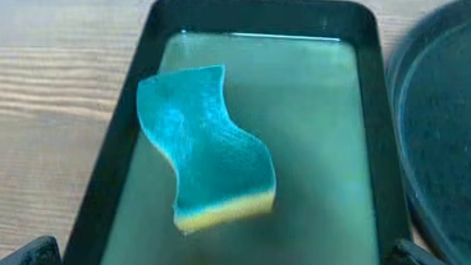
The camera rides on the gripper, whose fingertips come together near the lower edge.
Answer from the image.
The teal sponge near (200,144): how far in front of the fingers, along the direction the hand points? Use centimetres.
~16.7 centimetres.
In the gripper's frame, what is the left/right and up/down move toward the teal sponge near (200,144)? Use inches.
Left 0.6 inches / down 2.6 inches.
